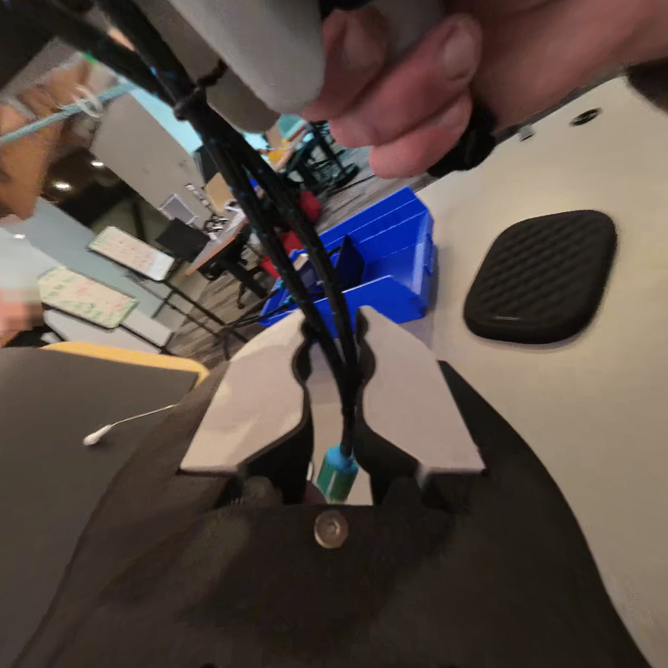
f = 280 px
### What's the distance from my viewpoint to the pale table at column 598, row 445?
about 22 centimeters

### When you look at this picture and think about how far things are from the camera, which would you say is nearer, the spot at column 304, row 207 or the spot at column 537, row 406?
the spot at column 537, row 406

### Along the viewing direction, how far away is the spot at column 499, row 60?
about 10 centimeters

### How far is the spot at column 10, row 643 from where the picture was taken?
about 20 centimeters

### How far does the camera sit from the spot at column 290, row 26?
about 6 centimeters

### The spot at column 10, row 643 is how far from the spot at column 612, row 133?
about 81 centimeters

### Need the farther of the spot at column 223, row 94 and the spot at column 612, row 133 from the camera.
the spot at column 612, row 133

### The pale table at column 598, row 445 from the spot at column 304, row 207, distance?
about 349 centimeters

